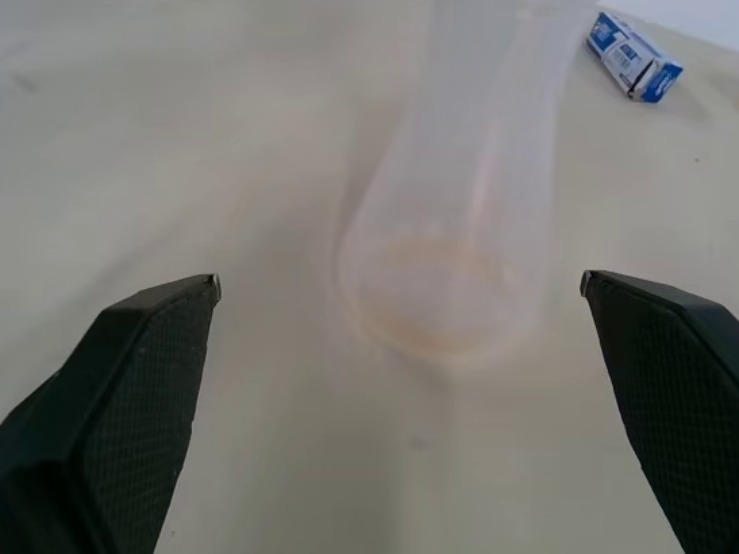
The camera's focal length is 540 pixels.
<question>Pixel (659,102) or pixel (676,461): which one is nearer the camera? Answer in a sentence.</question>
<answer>Checking pixel (659,102) against pixel (676,461), the one with less depth is pixel (676,461).</answer>
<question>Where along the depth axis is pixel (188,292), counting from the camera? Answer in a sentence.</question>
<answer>From where the picture was taken, pixel (188,292) is about 89 mm away.</answer>
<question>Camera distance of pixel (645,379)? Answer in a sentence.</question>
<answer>The camera is separated from pixel (645,379) by 80 mm.</answer>
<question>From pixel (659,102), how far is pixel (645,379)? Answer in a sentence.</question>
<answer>Going straight from pixel (659,102) to pixel (645,379) covers 491 mm.</answer>
